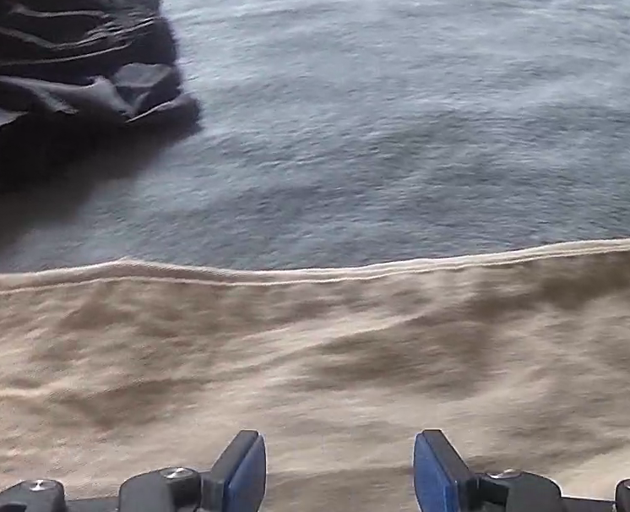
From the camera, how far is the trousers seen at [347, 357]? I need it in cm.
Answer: 21.8cm.
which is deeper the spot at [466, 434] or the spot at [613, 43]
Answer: The spot at [613, 43].
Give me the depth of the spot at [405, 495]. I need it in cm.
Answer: 17.9cm.
